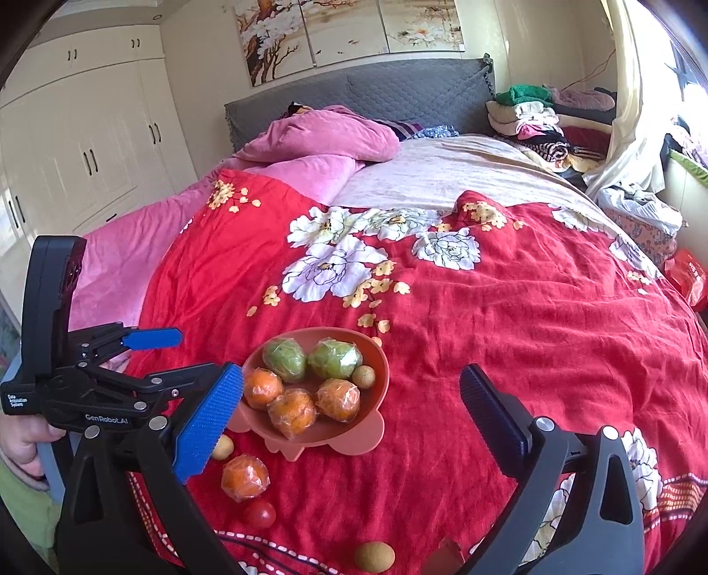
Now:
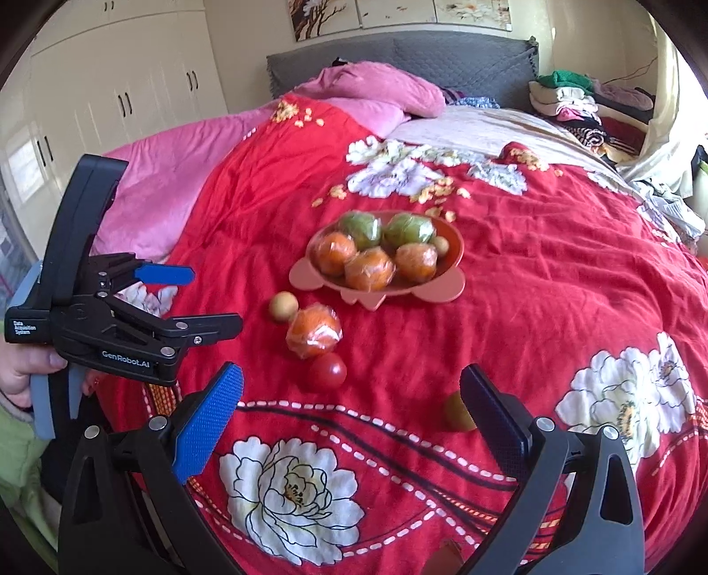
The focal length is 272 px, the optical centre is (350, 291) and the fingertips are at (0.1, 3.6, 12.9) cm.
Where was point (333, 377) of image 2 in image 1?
[264, 521]
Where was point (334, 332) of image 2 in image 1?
[259, 483]
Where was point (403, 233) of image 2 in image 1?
[325, 368]
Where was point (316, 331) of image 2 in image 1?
[242, 485]
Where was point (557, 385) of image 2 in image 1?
[474, 532]
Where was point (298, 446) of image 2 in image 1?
[245, 567]
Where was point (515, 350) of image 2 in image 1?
[431, 503]
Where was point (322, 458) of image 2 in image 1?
out of view
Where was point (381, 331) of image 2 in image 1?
[303, 479]
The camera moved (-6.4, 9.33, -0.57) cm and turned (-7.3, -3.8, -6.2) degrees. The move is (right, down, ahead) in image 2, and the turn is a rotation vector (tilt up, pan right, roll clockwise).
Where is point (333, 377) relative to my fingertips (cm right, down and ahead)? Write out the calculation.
In image 1: (264, 521)
Lens distortion: too large to triangulate
Depth: about 17.7 cm
Right of the camera: about -1.1 cm
Down from the camera: about 5.8 cm
From the fingertips = (right, down, depth) - fingertips = (-1.1, 5.8, 17.7) - (0.1, 3.6, 12.9) = (-1.2, 2.2, 4.8) cm
Between the fingers? no
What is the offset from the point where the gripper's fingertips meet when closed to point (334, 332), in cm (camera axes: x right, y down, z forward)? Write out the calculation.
In image 1: (259, 483)
Lens distortion: too large to triangulate
Depth: about 19.6 cm
Right of the camera = (x - centre x) * depth / focal length = (334 - 350) * 19.6 / 272 = -1.2 cm
Down from the camera = (y - centre y) * depth / focal length = (332 - 291) * 19.6 / 272 = 3.0 cm
From the fingertips = (right, down, depth) - fingertips = (-1.2, 3.0, 19.6) - (0.1, 3.6, 12.9) = (-1.3, -0.6, 6.7) cm
Between the fingers? no
